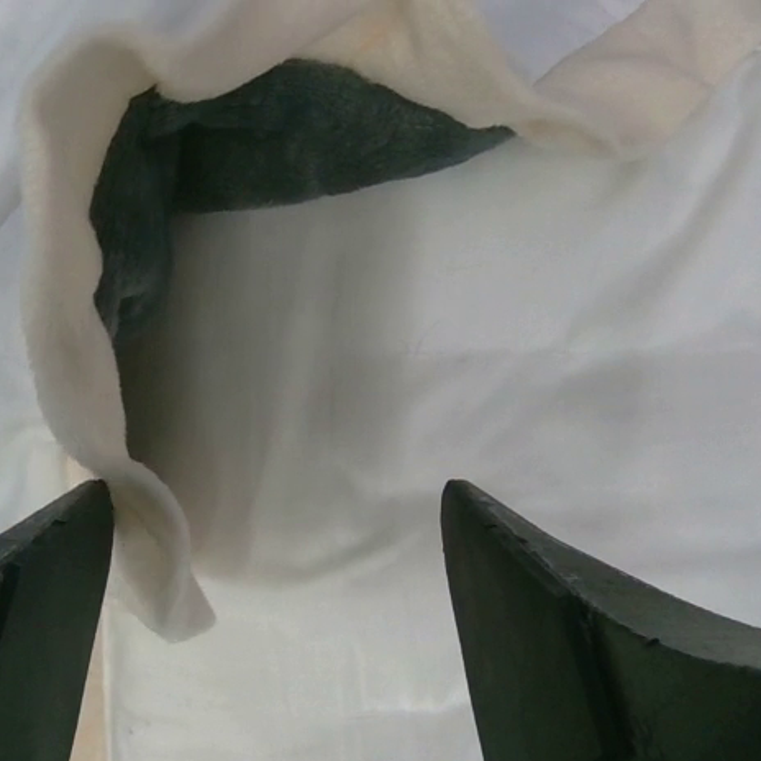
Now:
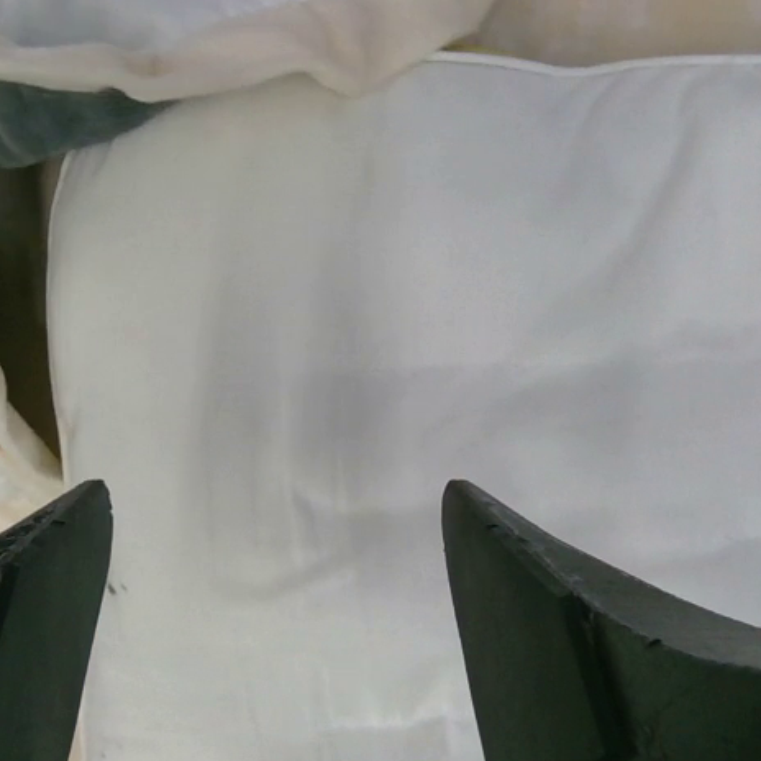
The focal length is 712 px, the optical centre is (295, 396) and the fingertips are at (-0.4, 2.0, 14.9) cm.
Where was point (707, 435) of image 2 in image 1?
[753, 426]
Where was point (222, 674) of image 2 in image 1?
[255, 653]
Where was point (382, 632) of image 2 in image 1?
[419, 614]
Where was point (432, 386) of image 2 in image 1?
[478, 369]
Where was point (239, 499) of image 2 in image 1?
[285, 477]
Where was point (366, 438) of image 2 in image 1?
[408, 420]
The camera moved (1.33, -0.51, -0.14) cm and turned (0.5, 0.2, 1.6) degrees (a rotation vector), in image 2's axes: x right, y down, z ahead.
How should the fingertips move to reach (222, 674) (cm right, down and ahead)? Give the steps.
Same point in image 1: (255, 653)
Lens distortion: small
With the camera's turn undone = (255, 653) rotated by (-0.5, -0.2, -1.6) degrees = (260, 661)
Parallax in x = 260 - 222 = 38 px
Pixels from centre = 260 - 295 = -35 px
Depth = (focal length * move right - pixels from centre * move ahead) / parallax = (712 * 1.33 - (-35) * (-0.14)) / 38 = (946.96 - 4.9) / 38 = 942.06 / 38 = 24.8 cm
Right of the camera = (x - centre x) * depth / focal length = (222 - 295) * 24.8 / 712 = -2.5 cm
Down from the camera = (y - centre y) * depth / focal length = (674 - 396) * 24.8 / 712 = 9.7 cm
Offset = (right, down, depth) - fingertips = (-2.5, 9.7, 24.8) - (-0.4, 2.0, 14.9) = (-2.1, 7.7, 9.9) cm
Would closing now pinch that exact spot? no
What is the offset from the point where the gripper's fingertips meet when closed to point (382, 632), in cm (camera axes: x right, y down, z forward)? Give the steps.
Same point in image 1: (419, 614)
Lens distortion: small
With the camera's turn undone = (419, 614) rotated by (-0.5, -0.2, -1.6) degrees = (423, 617)
Parallax in x = 423 - 382 = 41 px
Pixels from centre = 423 - 295 = 128 px
Depth = (focal length * move right - pixels from centre * move ahead) / parallax = (712 * 1.33 - 128 * (-0.14)) / 41 = (946.96 - (-17.92)) / 41 = 964.88 / 41 = 23.5 cm
Right of the camera = (x - centre x) * depth / focal length = (382 - 295) * 23.5 / 712 = 2.9 cm
Down from the camera = (y - centre y) * depth / focal length = (632 - 396) * 23.5 / 712 = 7.8 cm
Offset = (right, down, depth) - fingertips = (2.9, 7.8, 23.5) - (-0.4, 2.0, 14.9) = (3.3, 5.8, 8.6) cm
Would closing now pinch that exact spot? no
